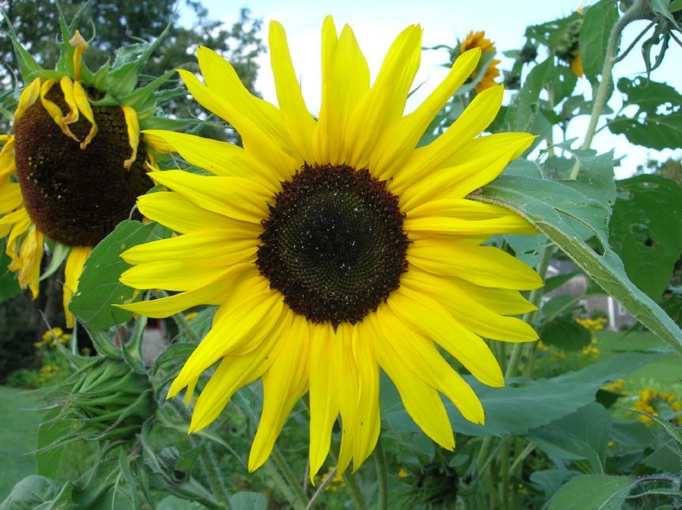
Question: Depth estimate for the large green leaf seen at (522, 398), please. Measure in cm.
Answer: 53.4 cm

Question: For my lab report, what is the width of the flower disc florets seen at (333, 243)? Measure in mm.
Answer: 66 mm

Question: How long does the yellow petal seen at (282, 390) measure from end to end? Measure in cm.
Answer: 6.9 cm

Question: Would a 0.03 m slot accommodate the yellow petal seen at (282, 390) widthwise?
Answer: Yes

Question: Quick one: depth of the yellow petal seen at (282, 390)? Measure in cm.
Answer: 45.3 cm

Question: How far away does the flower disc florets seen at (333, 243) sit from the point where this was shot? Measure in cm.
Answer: 49.0 cm

